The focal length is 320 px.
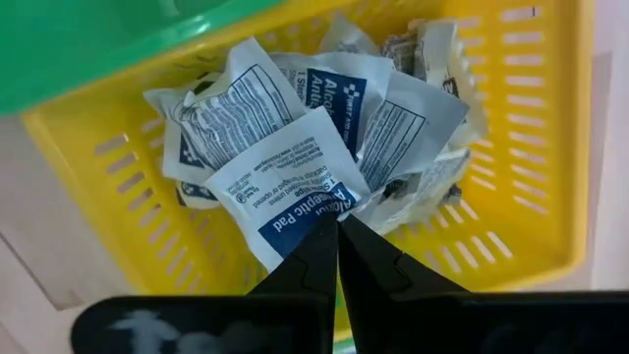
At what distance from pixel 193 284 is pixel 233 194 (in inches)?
2.01

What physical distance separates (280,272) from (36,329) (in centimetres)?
20.3

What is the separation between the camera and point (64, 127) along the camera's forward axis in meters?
0.090

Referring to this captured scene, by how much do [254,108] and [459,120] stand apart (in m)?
0.063

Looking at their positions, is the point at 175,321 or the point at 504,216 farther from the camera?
the point at 504,216

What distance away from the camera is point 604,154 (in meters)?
0.164

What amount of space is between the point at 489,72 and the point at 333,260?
9.6 cm

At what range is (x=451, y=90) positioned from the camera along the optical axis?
12.4 centimetres

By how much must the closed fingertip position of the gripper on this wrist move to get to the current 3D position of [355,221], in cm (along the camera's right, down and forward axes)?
(0.3, -0.4, -0.8)

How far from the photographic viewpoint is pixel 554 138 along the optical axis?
10.5 centimetres

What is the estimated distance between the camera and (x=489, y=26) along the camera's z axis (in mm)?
111

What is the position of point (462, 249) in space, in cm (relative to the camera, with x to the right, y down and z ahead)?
(6.4, 3.2, 13.7)

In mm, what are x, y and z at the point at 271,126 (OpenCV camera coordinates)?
(-13, -15, 99)

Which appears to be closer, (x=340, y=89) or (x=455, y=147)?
(x=340, y=89)

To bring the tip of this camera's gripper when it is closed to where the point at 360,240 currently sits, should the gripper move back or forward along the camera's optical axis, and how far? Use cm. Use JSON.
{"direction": "back", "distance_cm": 2.3}

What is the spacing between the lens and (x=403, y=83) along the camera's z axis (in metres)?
0.095

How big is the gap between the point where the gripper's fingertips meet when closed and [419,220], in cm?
6.0

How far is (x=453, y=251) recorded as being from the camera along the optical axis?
0.137 meters

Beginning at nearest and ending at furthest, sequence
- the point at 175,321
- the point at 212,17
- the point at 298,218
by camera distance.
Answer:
the point at 175,321 → the point at 212,17 → the point at 298,218

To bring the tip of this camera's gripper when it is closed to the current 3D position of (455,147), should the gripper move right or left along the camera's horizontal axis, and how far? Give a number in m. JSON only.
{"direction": "right", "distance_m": 0.042}

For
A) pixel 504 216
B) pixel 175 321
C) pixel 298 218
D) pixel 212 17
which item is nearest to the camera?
pixel 175 321

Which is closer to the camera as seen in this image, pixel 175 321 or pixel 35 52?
pixel 175 321

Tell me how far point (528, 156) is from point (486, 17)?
0.053 m

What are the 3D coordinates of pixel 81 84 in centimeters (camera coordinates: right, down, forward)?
(-5.9, -2.3, 8.1)

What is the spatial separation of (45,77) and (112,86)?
1.5 cm

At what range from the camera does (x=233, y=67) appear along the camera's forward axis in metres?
0.094

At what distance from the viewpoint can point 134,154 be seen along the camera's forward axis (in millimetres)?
113
